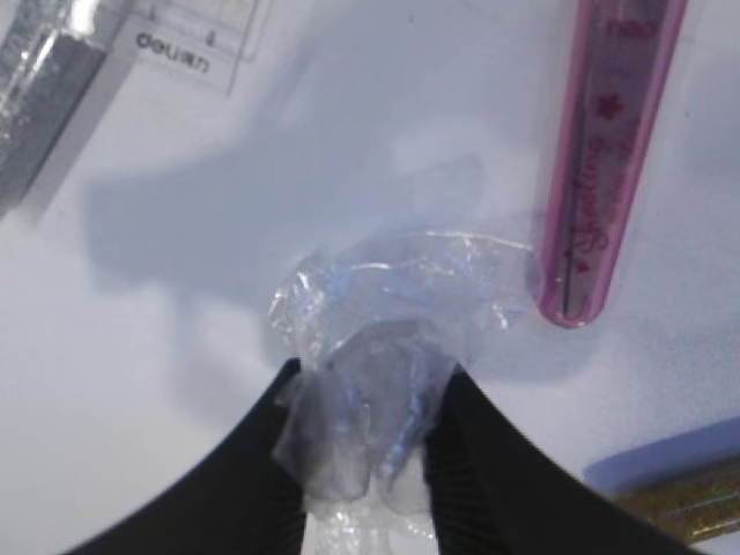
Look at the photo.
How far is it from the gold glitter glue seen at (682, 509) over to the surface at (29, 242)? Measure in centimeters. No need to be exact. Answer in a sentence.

The distance of the gold glitter glue seen at (682, 509) from the surface at (29, 242) is about 16 cm.

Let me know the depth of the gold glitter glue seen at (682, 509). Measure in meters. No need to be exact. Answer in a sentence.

The distance between the lens and the gold glitter glue seen at (682, 509) is 0.13 m.

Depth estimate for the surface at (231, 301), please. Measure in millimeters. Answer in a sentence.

The surface at (231, 301) is at a depth of 128 mm.

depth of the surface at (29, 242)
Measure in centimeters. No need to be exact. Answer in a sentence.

The surface at (29, 242) lies at roughly 13 cm from the camera.

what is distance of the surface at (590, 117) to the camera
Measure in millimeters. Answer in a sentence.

The range from the camera to the surface at (590, 117) is 107 mm.

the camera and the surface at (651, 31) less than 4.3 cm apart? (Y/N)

N

